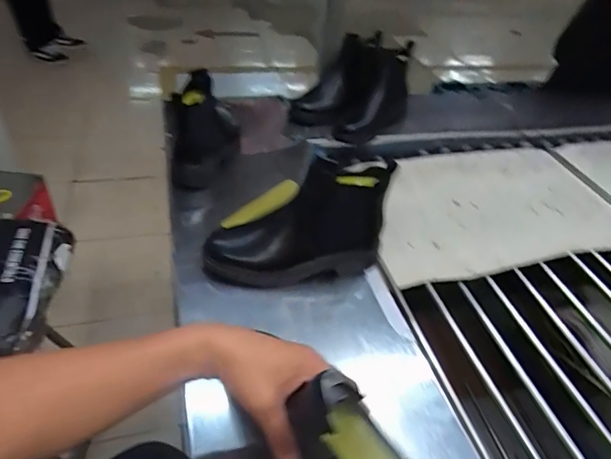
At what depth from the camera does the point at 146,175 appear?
2.039 metres

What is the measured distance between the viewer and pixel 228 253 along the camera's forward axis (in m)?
0.643

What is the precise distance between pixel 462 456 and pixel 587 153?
37.75 inches

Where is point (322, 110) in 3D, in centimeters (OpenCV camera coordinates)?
(4.0, -28.3, 104.8)

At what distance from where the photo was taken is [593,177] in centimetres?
108.3

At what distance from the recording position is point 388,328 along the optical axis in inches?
23.78

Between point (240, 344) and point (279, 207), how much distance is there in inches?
12.89

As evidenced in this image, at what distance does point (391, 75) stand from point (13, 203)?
3.782 feet

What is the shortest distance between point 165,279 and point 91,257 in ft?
0.876

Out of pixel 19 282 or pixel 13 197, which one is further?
pixel 13 197

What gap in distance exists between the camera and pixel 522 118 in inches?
49.75

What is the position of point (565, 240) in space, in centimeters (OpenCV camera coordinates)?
(48.3, 2.0, 82.0)

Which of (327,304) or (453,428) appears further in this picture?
(327,304)

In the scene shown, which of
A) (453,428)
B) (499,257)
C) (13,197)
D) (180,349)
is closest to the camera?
(180,349)

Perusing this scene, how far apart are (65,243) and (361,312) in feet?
2.114

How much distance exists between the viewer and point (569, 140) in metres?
1.158

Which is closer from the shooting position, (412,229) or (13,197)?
(412,229)

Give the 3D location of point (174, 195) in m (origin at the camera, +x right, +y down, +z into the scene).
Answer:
(-0.239, -0.062, 0.809)

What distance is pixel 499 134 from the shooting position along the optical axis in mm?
1125

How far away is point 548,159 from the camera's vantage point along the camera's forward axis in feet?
3.252

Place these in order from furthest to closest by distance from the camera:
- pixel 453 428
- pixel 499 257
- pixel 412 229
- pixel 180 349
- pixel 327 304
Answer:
pixel 412 229, pixel 499 257, pixel 327 304, pixel 453 428, pixel 180 349

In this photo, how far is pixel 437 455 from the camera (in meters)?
0.499

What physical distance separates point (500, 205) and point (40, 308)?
89.7cm
